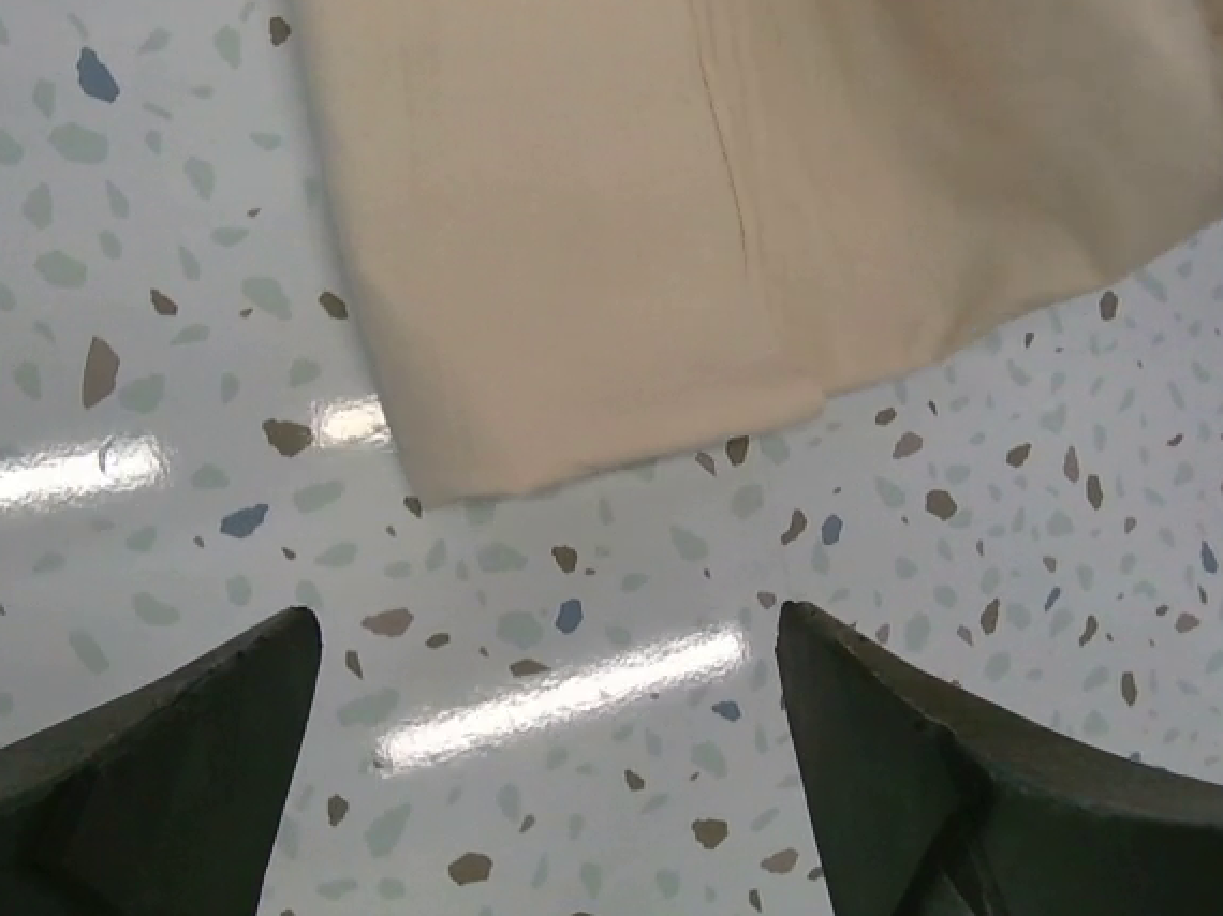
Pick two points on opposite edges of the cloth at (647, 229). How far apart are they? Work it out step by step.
Actual span ≈ 33.5 cm
Edge pixels: (340, 229), (1194, 229)
Span in pixels = 1194 - 340 = 854 px
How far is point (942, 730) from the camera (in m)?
0.088
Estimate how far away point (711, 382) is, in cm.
35.9
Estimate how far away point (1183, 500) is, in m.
0.512
